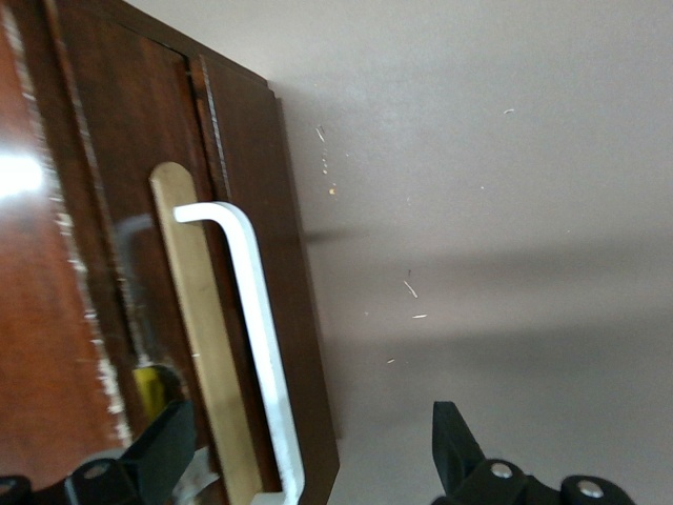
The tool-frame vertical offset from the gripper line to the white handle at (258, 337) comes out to 2.4 cm up.
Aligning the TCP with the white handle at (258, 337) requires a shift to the left.
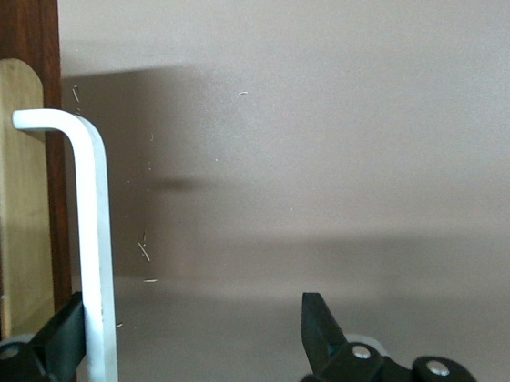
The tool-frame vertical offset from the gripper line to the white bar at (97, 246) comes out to 3.4 cm up.
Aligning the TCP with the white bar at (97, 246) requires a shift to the left.
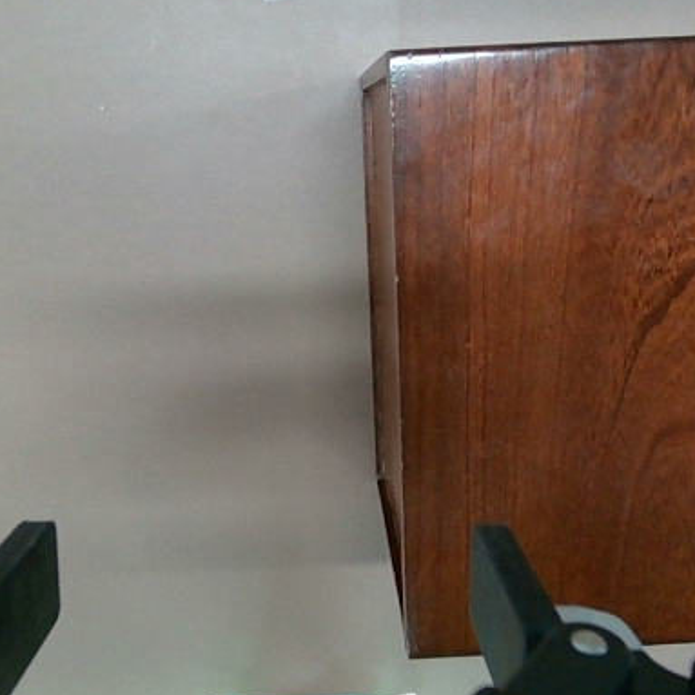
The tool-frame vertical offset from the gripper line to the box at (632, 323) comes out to 1.8 cm up.
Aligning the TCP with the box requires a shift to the right.
